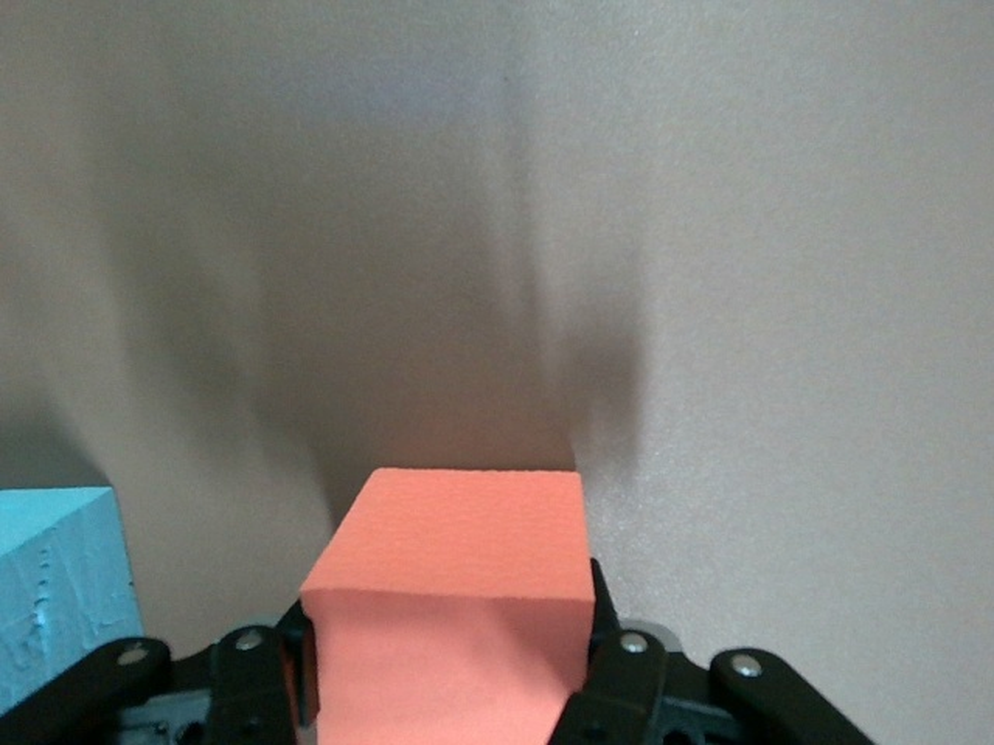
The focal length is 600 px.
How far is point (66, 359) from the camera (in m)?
0.172
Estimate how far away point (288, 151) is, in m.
0.156
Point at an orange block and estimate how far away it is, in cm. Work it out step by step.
Pixel: (446, 596)
Edges: (305, 606), (592, 606)
Apparent size = 592 - 305 = 287 px
Actual size ≈ 5.8 cm
Depth = focal length · actual size / apparent size = 600 · 5.8 / 287 = 12.1 cm
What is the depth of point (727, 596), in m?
0.180
